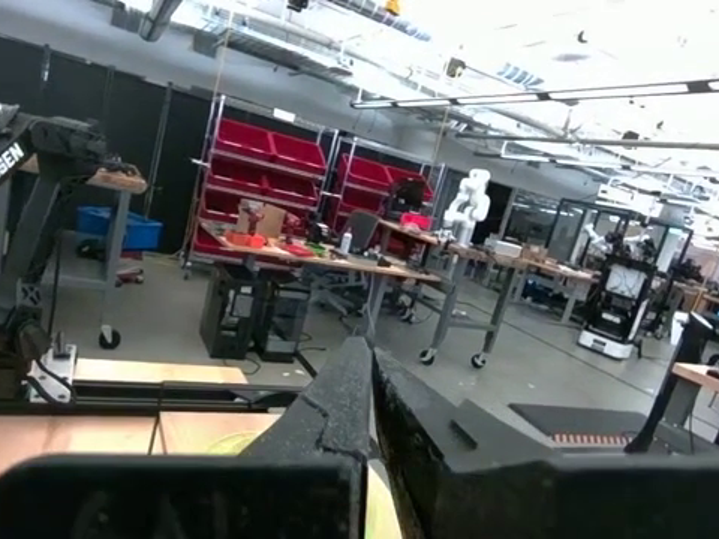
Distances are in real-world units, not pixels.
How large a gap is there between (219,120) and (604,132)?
4.062 metres

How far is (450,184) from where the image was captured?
5.667 meters

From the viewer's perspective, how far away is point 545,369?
439.9cm

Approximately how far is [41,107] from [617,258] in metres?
5.756

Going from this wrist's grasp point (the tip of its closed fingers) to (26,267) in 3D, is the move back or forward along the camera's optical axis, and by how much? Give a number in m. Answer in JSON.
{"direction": "forward", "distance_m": 0.484}

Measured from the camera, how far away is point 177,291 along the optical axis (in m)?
3.724

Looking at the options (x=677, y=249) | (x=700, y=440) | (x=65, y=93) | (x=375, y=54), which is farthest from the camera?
(x=677, y=249)

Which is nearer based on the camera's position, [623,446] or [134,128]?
[623,446]

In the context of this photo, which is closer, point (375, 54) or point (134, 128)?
point (134, 128)

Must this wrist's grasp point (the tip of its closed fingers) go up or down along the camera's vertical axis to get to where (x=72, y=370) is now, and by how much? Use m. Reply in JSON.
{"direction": "down", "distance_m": 0.135}

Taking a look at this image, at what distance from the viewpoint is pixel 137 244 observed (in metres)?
3.523

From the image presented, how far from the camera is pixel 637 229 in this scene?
5.411m

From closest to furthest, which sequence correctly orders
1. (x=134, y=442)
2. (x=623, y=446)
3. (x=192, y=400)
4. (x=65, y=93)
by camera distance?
(x=134, y=442)
(x=192, y=400)
(x=623, y=446)
(x=65, y=93)

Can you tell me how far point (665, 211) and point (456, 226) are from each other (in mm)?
3220

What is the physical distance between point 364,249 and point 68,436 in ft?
10.218

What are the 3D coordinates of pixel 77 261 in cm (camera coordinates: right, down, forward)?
(-171.8, -5.0, 279.0)

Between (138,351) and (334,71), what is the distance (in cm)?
355.2

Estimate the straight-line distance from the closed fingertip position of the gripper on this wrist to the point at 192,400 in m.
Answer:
0.711

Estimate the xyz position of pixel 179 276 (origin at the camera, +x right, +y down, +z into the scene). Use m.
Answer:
(-1.568, 0.059, 4.070)

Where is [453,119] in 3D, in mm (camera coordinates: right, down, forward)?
(1037, -1696, 5588)

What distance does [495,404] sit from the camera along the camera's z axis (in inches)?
132.26

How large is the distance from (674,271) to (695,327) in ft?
9.001

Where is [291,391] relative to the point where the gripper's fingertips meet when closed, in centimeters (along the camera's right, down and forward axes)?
(-12.0, 19.2, 72.2)

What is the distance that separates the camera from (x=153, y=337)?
2824 mm

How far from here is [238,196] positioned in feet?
13.842

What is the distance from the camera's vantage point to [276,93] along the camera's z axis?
5.072 meters

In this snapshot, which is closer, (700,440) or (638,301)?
(700,440)
